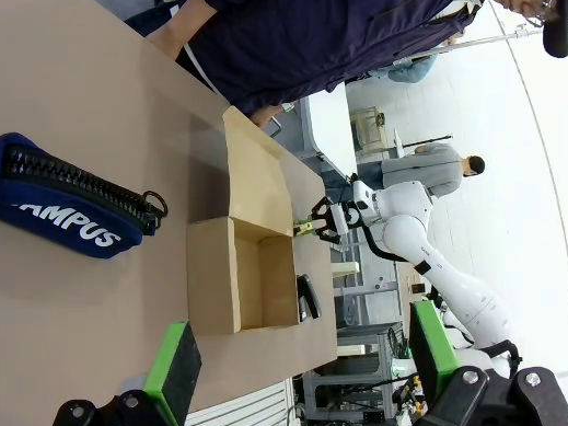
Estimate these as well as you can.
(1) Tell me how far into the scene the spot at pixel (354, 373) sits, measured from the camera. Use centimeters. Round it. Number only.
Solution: 260
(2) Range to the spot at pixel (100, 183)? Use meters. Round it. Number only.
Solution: 0.38
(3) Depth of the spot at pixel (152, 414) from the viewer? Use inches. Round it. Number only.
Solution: 4
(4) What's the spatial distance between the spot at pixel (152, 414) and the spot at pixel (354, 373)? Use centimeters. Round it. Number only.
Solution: 277
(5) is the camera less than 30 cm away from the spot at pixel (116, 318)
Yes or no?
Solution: No
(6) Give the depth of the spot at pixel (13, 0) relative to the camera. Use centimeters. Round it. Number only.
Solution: 36
